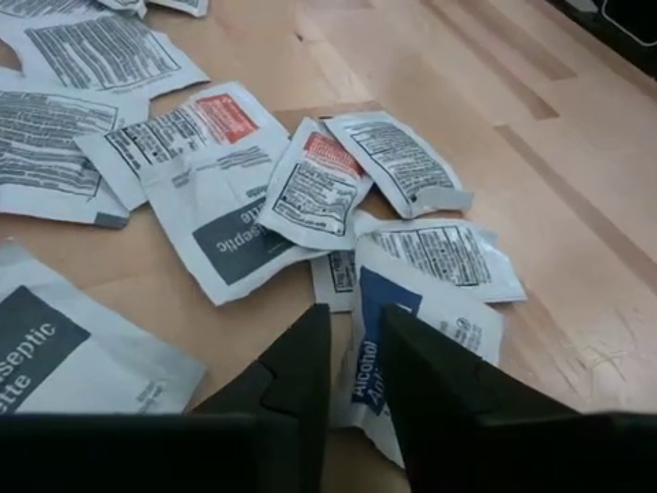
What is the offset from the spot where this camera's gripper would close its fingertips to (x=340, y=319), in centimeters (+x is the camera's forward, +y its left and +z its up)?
(0.4, 0.4, 0.1)

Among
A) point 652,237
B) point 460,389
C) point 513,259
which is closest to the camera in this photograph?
point 460,389

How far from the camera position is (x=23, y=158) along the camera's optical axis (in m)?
0.12

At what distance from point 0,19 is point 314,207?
129 mm

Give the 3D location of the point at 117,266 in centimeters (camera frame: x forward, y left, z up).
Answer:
(10.9, 5.3, -0.5)

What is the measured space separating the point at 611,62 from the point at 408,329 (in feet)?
0.81

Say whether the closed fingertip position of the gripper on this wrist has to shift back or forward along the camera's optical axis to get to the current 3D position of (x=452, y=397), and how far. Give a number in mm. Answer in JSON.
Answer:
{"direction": "back", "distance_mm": 45}

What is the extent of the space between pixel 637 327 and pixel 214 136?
143 millimetres

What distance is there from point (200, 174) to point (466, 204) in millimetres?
87

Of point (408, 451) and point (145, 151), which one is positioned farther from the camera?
point (145, 151)

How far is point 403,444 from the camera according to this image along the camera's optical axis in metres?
0.09

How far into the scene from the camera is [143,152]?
0.13 m

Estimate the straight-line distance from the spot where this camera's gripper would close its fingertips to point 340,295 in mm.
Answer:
10

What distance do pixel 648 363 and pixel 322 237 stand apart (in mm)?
101

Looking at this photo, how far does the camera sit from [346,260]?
0.12 metres

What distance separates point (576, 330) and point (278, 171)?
0.329 ft

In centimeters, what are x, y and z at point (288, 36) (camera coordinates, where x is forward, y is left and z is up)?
(19.3, 1.8, 9.2)

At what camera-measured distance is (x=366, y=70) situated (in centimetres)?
19.0

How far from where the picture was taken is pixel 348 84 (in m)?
0.18

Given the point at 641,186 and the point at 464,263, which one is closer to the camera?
the point at 464,263

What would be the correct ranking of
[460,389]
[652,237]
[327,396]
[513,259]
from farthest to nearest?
1. [652,237]
2. [513,259]
3. [327,396]
4. [460,389]

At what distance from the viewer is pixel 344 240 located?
12.5cm

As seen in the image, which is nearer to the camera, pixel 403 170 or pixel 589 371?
pixel 589 371

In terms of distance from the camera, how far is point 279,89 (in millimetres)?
169

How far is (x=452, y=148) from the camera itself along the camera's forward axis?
170 millimetres

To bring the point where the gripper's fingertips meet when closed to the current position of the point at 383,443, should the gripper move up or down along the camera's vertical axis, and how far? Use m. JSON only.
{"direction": "down", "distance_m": 0.022}

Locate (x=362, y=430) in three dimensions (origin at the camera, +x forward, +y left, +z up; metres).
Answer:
(0.099, -0.007, -0.041)
